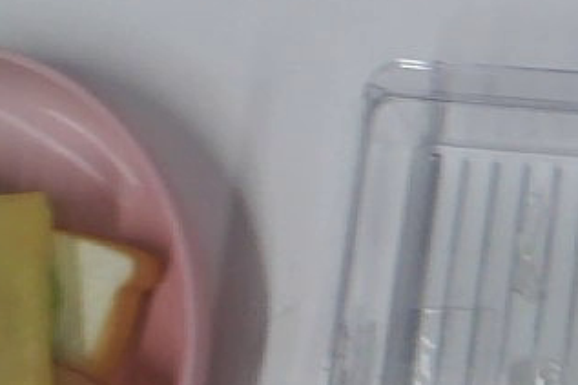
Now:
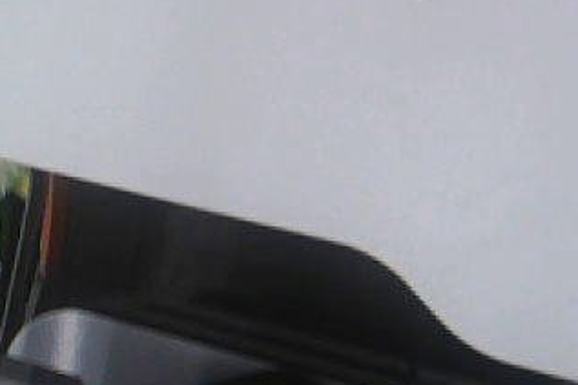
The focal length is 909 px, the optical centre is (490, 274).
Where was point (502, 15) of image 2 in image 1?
out of view
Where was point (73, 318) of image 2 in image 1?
out of view
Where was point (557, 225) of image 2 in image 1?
out of view
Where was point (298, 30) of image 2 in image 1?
out of view
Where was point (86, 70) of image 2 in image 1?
out of view
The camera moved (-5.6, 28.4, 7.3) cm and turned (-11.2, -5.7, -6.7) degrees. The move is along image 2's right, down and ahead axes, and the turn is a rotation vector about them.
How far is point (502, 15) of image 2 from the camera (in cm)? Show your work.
In image 1: out of view, so can't triangulate
Depth by eye ~ 28.4 cm
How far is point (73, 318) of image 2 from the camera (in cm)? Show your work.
In image 1: out of view, so can't triangulate
Depth by eye ~ 76.2 cm
